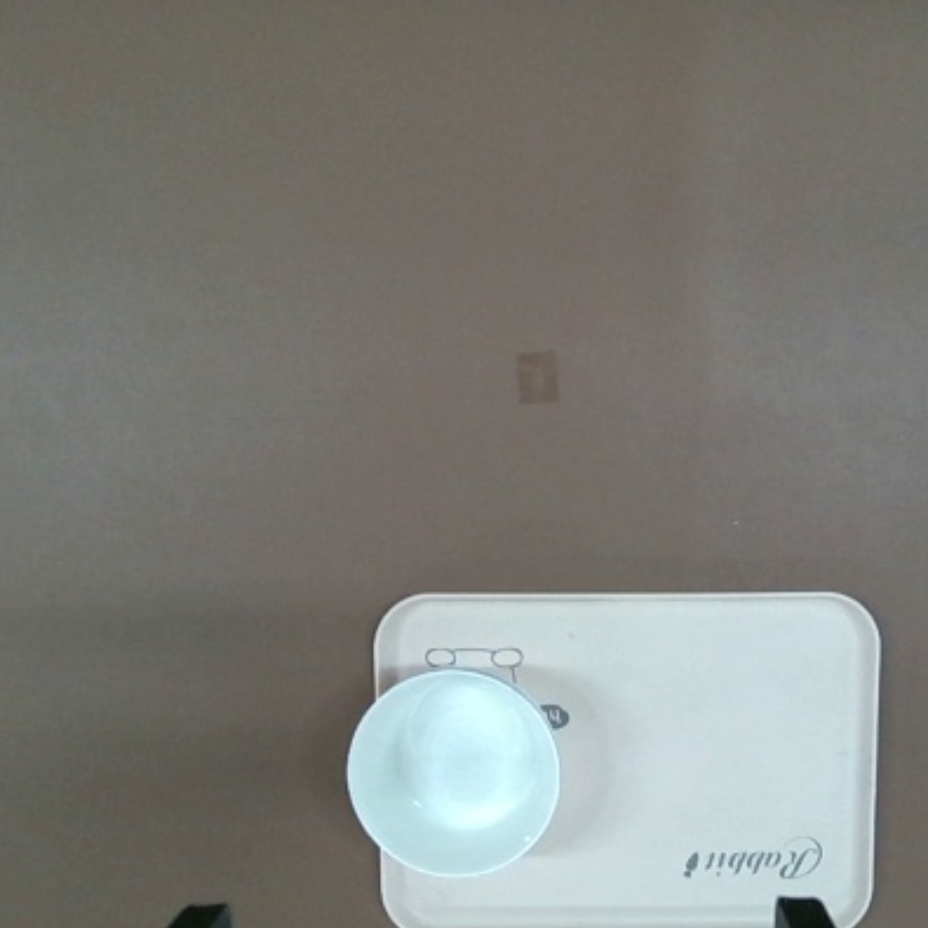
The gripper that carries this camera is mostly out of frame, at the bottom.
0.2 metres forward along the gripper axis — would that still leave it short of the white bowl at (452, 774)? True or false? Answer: true
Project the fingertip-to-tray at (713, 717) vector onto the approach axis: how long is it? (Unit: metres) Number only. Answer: 0.394
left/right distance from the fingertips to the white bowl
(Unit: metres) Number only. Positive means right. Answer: -0.060
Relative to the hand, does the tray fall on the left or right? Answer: right
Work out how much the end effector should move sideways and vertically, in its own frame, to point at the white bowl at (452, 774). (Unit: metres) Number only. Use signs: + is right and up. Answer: -0.060, -0.093
